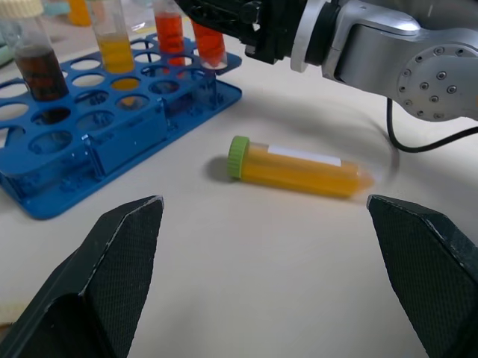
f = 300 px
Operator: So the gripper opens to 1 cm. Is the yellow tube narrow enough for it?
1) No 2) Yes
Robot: 1)
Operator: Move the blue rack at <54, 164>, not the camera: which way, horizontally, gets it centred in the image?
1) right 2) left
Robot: 1)
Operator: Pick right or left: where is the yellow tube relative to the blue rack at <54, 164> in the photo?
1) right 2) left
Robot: 1)
